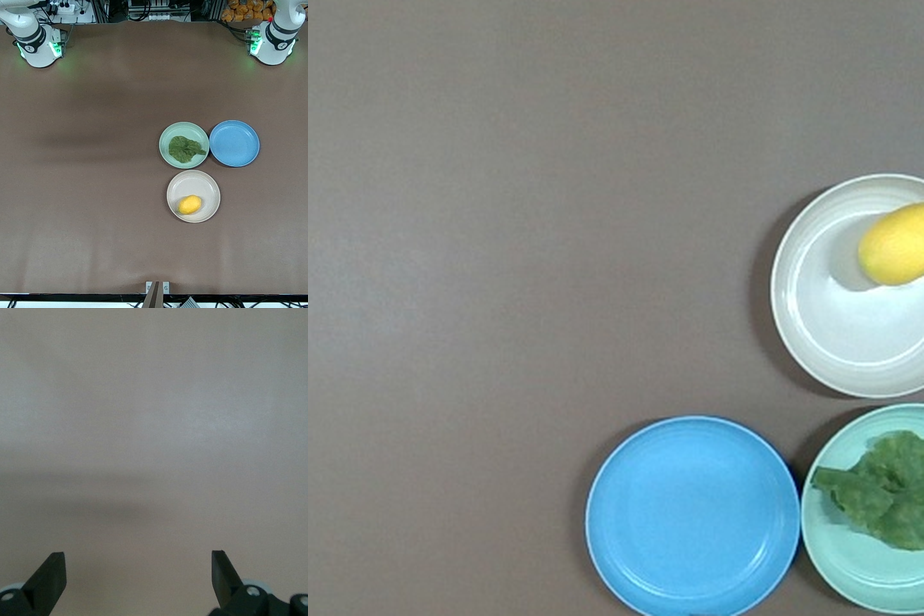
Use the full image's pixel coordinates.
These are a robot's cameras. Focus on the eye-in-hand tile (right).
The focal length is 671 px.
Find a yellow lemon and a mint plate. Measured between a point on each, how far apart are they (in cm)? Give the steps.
Yellow lemon: pixel (905, 244), depth ≈ 54.7 cm
Mint plate: pixel (905, 579), depth ≈ 63.1 cm
Offset across the image ≈ 30.3 cm
Depth offset = 63.1 − 54.7 = 8.4 cm
Total distance = √(offset across the image² + depth offset²) = √(30.3² + 8.4²) = 31.4 cm
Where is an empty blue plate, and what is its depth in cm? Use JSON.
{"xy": [695, 518], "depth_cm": 63.3}
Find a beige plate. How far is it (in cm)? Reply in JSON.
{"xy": [862, 337], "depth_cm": 61.2}
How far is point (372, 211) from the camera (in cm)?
62.3
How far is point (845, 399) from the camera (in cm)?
62.6
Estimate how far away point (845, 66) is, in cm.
59.8
